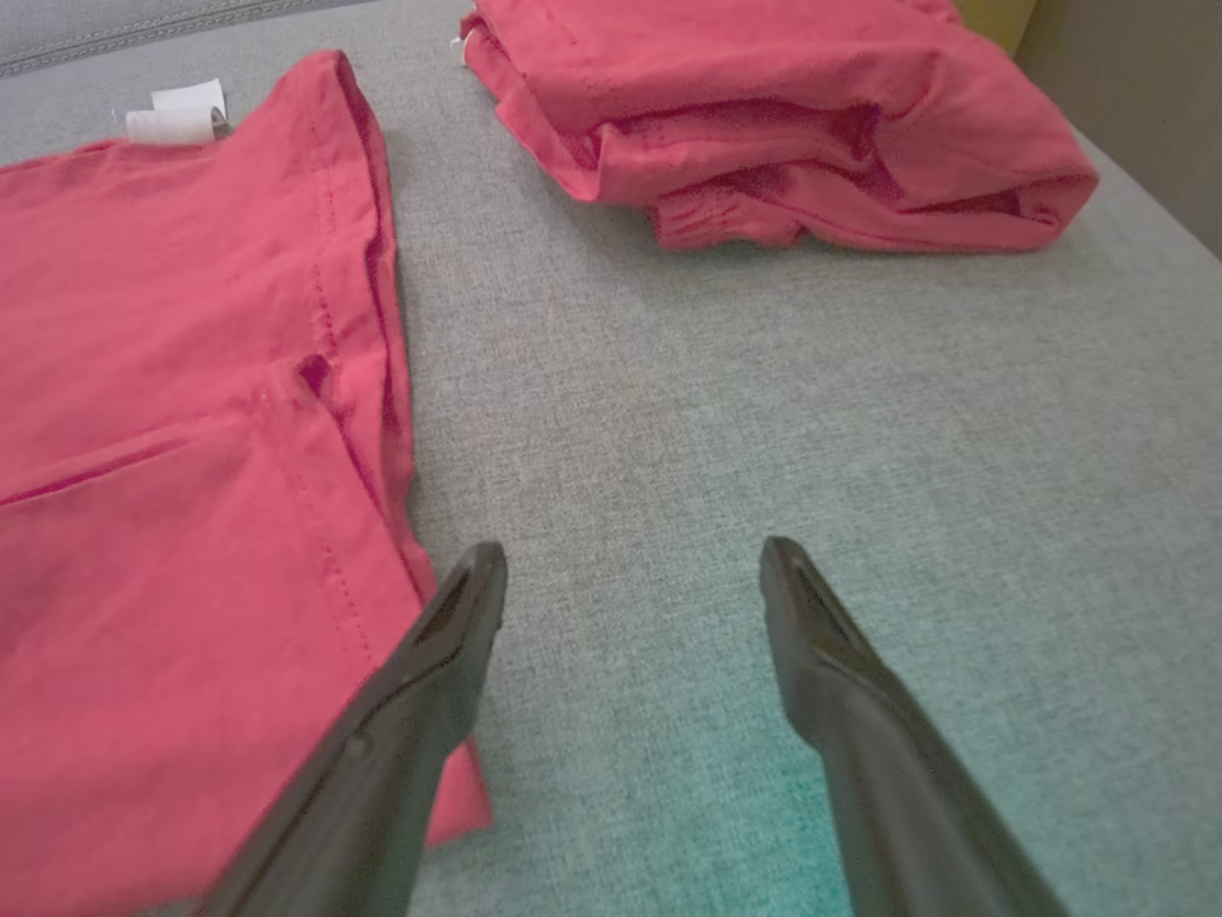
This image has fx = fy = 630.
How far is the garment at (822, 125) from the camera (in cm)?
17.2
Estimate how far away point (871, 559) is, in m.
0.134
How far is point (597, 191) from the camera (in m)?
0.152
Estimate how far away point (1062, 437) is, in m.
0.150
